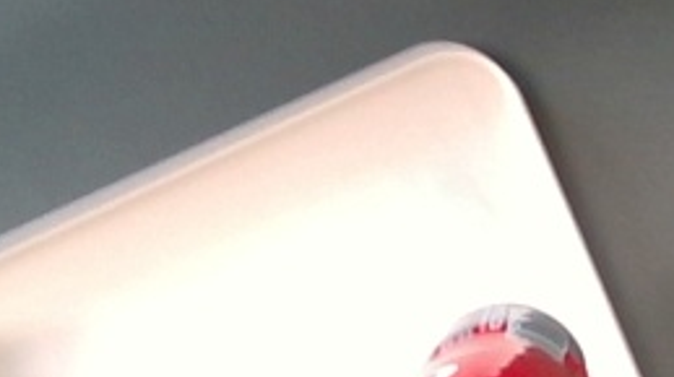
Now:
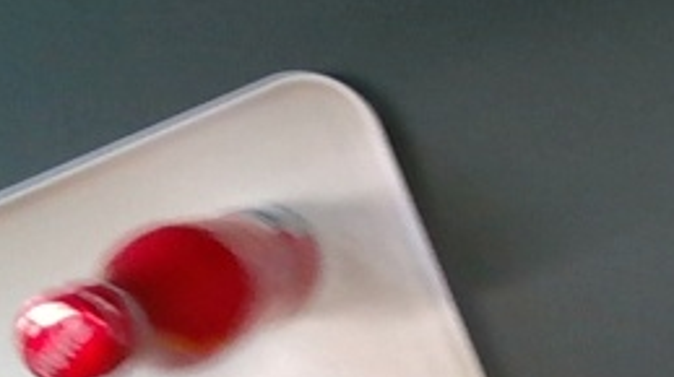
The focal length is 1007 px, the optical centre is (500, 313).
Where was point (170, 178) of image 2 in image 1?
[316, 155]
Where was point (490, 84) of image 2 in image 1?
[628, 56]
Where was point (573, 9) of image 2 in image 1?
out of view
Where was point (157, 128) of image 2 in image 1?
[304, 107]
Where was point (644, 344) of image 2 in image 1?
out of view
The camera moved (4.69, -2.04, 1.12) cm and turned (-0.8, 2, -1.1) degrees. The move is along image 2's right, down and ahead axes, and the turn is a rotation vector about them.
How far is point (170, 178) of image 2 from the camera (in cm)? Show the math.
Match in image 1: (316, 155)
Lens distortion: small
Corrected for the turn = (316, 155) rotated by (0.8, -2, 1.1) degrees = (282, 136)
Disparity in x = 282 - 170 = 112 px
Pixels from centre = 282 - 500 = -218 px
Depth = (focal length * move right - pixels from centre * move ahead) / disparity = (1007 * 4.69 - (-218) * 1.12) / 112 = (4722.83 - (-244.16)) / 112 = 4966.99 / 112 = 44.3 cm
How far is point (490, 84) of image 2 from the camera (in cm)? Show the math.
Match in image 1: (628, 56)
Lens distortion: small
Corrected for the turn = (628, 56) rotated by (0.8, -2, 1.1) degrees = (598, 44)
Disparity in x = 598 - 490 = 108 px
Pixels from centre = 598 - 500 = 98 px
Depth = (focal length * move right - pixels from centre * move ahead) / disparity = (1007 * 4.69 - 98 * 1.12) / 108 = (4722.83 - 109.76) / 108 = 4613.07 / 108 = 42.7 cm
